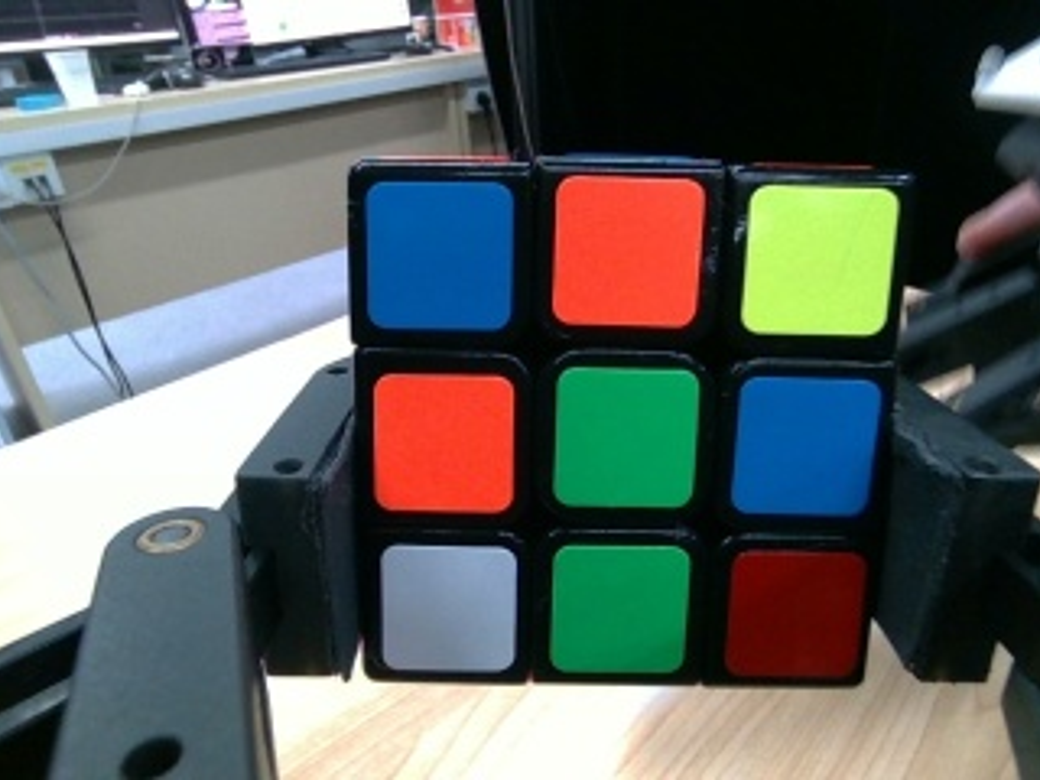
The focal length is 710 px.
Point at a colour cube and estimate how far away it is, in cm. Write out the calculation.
Location: (625, 313)
Edge pixels: (355, 416), (888, 423)
Apparent size = sqrt((888 - 355)**2 + (423 - 416)**2) = 533 px
Actual size ~ 6.2 cm
Distance from the camera = focal length * actual size / apparent size = 710 * 6.2 / 533 = 8.3 cm
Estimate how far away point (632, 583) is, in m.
0.085
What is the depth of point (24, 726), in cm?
6.1
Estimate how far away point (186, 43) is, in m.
1.750
